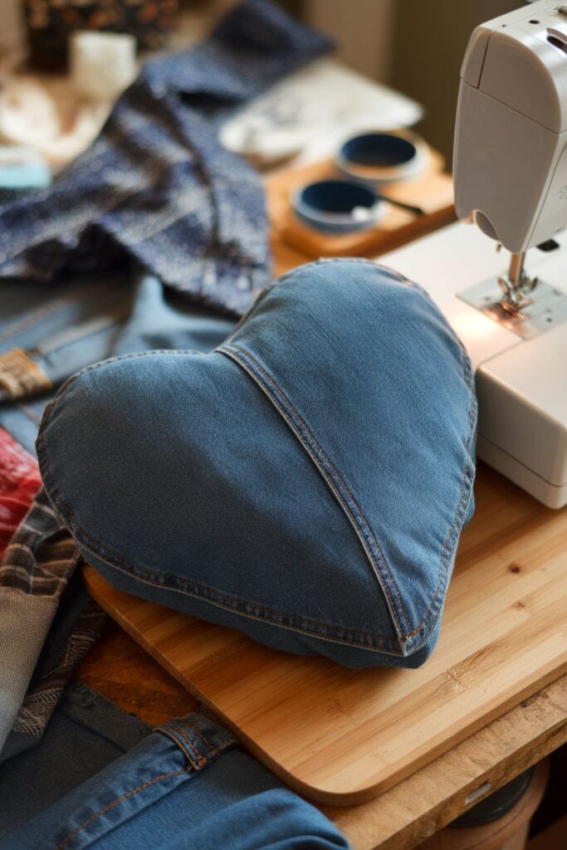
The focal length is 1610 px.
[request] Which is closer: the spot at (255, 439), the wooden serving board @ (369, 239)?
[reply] The closer one is the spot at (255, 439).
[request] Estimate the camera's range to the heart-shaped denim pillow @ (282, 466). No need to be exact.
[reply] Estimated at 92 cm.
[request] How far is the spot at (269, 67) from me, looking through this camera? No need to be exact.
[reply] 161 cm or so.
